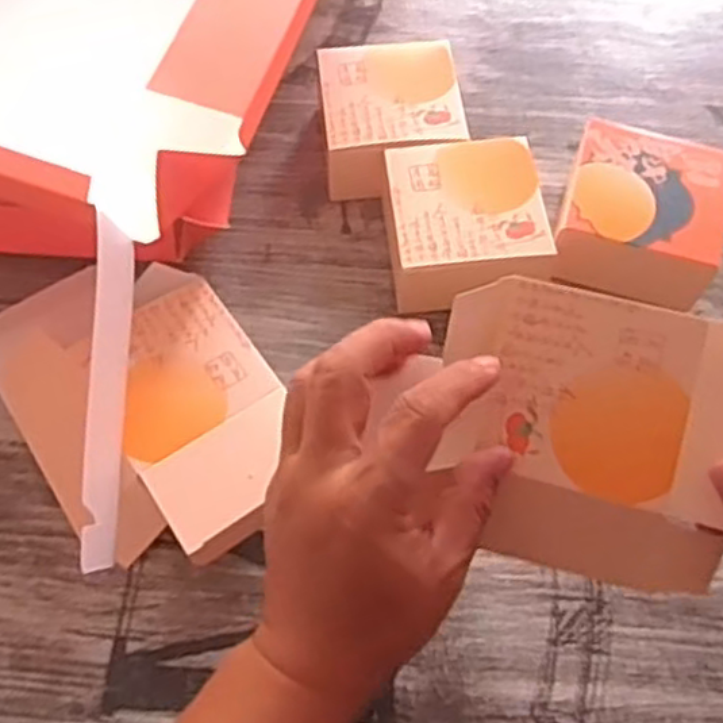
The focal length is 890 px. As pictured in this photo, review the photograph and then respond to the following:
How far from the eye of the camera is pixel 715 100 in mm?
606

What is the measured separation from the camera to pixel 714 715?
1.418ft

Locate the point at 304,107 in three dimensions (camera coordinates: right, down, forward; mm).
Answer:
(-39, -177, 599)

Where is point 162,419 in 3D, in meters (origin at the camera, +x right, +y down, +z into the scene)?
(-0.101, 0.027, 0.457)

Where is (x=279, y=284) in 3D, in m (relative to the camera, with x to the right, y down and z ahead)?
(-0.050, -0.049, 0.536)

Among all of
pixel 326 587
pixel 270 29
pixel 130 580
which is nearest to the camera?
pixel 326 587

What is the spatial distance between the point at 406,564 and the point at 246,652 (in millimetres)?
81

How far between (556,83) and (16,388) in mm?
407

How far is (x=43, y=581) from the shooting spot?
0.457 metres

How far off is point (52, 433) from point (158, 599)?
0.343 feet

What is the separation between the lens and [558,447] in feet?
1.295

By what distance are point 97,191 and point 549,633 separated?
0.316 metres

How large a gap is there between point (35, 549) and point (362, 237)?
0.838 feet

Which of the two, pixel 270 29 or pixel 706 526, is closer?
pixel 706 526

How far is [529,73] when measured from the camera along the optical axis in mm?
614

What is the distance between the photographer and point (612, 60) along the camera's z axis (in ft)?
2.034

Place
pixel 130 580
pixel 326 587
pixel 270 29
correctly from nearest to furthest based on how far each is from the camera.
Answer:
pixel 326 587, pixel 130 580, pixel 270 29

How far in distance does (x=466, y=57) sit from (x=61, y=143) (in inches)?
11.95

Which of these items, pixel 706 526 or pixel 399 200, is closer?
pixel 706 526

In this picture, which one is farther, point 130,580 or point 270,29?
point 270,29

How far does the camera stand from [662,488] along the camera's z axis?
0.387 meters

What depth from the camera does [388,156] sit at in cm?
51.3

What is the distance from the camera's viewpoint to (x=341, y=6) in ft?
2.129
